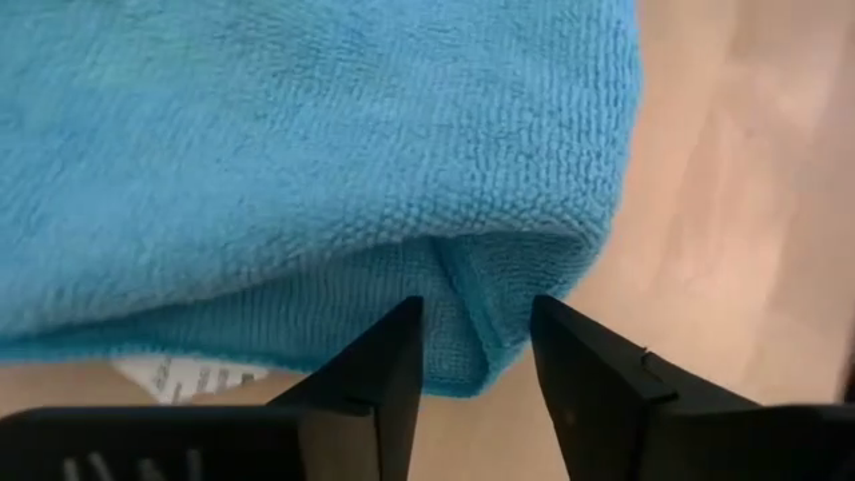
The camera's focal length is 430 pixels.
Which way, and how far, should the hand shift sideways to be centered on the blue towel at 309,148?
Left 1.4 inches.
